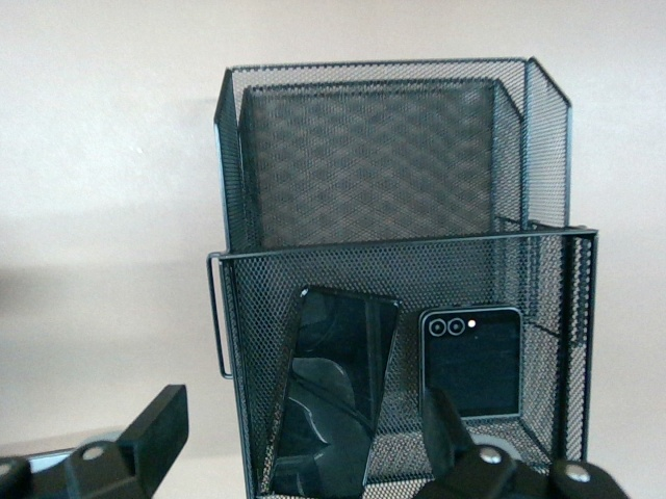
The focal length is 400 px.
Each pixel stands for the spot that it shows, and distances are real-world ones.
Distance (pixel (647, 66), pixel (128, 465)):
21 in.
pixel (584, 305) camera depth:
11 in.
distance camera to pixel (647, 66):
16 in.
Euclidean distance pixel (130, 149) to pixel (343, 286):
10 in.
